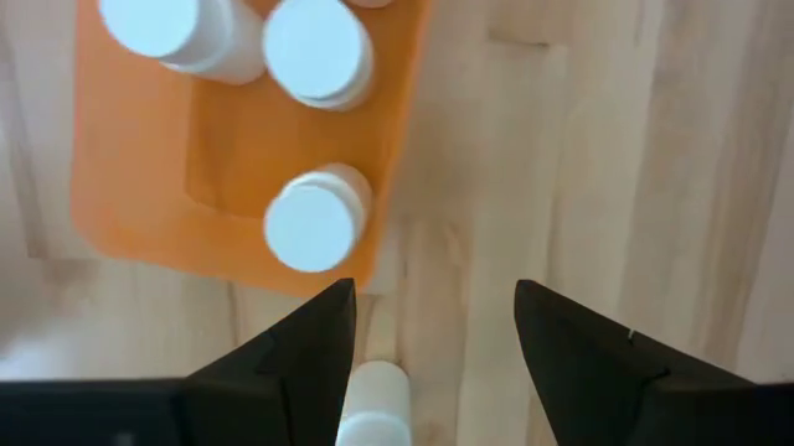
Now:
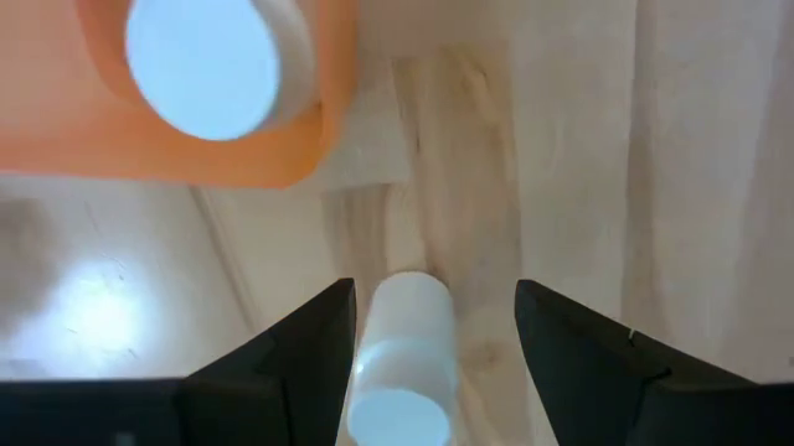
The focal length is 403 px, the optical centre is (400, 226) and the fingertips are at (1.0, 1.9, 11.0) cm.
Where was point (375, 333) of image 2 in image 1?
[352, 407]
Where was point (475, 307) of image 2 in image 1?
[425, 392]
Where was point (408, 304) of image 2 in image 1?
[378, 386]
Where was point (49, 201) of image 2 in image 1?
[104, 264]
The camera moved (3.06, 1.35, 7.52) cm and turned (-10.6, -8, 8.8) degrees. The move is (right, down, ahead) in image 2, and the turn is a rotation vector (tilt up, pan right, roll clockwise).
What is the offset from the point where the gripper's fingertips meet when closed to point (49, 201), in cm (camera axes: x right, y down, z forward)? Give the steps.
Match in image 1: (104, 264)
Lens distortion: small
With the camera's turn undone = (104, 264) rotated by (10.6, 8, -8.8) degrees = (188, 226)
Disparity in x = 188 - 49 = 139 px
Pixels from centre = 188 - 400 = -212 px
Depth = (focal length * move right - pixels from centre * move ahead) / disparity = (403 * 3.06 - (-212) * 7.52) / 139 = (1233.18 - (-1594.24)) / 139 = 2827.42 / 139 = 20.3 cm
Right of the camera: about -18.0 cm
Down from the camera: about -1.3 cm
Offset = (right, down, depth) - fingertips = (-18.0, -1.3, 20.3) - (1.0, 1.9, 11.0) = (-19.0, -3.2, 9.3) cm
Between the fingers? no
